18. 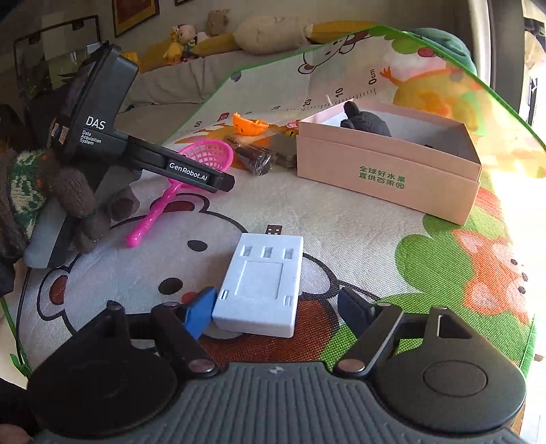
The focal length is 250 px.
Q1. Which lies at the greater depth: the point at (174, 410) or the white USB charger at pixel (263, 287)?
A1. the white USB charger at pixel (263, 287)

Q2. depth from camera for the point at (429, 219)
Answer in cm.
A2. 22.3 cm

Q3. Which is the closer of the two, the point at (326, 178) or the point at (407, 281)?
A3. the point at (407, 281)

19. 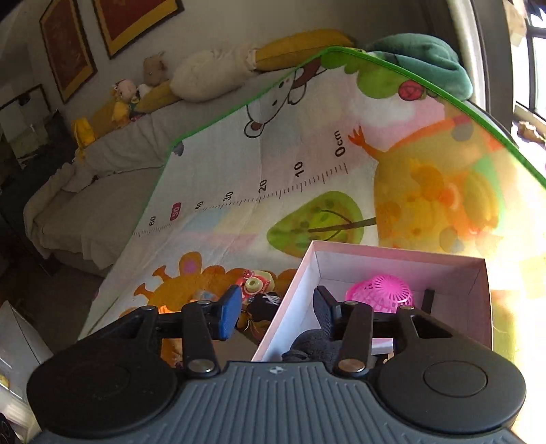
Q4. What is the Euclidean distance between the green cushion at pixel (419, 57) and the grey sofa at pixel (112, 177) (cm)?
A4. 169.3 cm

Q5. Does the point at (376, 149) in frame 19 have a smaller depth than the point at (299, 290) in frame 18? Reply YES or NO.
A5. NO

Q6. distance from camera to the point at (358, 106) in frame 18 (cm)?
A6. 37.9 cm

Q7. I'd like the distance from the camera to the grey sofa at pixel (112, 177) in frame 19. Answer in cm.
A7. 138.3 cm

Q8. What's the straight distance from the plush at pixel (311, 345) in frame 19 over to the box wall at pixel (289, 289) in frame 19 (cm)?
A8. 6.7 cm

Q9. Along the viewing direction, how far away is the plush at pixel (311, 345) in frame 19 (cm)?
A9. 18.4 cm

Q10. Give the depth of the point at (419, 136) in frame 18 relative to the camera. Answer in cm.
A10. 34.6 cm

